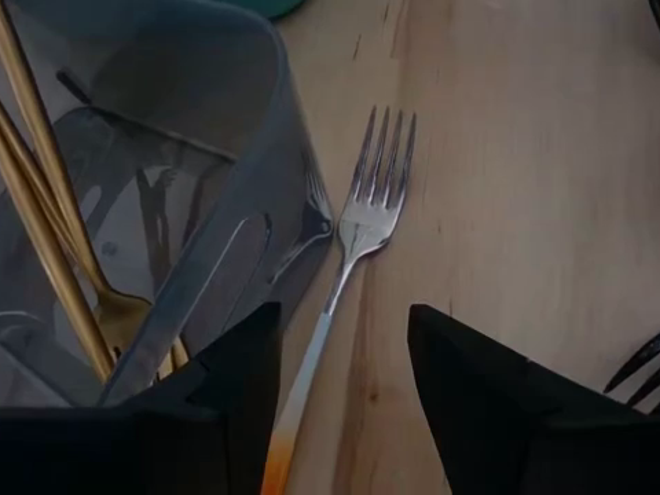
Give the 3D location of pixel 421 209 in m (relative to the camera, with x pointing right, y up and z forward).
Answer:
(0.034, 0.014, 0.167)

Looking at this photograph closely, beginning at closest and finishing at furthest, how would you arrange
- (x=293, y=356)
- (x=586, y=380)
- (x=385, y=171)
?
(x=586, y=380), (x=293, y=356), (x=385, y=171)

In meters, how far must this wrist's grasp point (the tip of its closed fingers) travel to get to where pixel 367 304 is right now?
0.048

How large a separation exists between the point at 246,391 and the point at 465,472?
4.2 cm

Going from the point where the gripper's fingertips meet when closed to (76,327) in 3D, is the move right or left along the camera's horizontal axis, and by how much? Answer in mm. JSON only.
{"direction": "left", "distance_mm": 89}

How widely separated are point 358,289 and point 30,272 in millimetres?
155

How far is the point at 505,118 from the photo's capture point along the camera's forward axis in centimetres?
17.3

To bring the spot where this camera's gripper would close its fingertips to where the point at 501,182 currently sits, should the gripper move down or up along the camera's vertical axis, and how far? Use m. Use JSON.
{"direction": "up", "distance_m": 0.044}

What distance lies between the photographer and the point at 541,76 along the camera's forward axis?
17.7 cm

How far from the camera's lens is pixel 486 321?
14.7 centimetres

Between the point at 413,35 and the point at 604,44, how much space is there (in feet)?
0.247

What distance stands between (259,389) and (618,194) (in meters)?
0.140

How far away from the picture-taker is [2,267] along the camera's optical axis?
0.207 m

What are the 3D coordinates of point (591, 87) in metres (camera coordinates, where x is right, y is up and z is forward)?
(0.098, 0.060, 0.170)

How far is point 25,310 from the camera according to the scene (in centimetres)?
19.4

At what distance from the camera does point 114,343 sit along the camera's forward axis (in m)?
0.146

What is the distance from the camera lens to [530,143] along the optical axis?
167 mm

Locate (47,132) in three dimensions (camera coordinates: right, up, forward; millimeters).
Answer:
(-97, 39, 147)

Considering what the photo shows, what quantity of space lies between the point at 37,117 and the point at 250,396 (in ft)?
0.438

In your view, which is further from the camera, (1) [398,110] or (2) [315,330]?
(1) [398,110]

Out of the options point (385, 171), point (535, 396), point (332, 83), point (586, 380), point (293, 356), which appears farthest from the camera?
point (332, 83)

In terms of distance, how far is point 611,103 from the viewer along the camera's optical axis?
16.6cm

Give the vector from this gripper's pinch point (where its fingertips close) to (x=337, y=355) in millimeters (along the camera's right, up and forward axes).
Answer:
(-3, -17, 43)

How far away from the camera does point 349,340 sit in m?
0.154

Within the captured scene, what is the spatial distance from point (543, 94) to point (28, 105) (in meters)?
0.187

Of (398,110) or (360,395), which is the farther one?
(398,110)
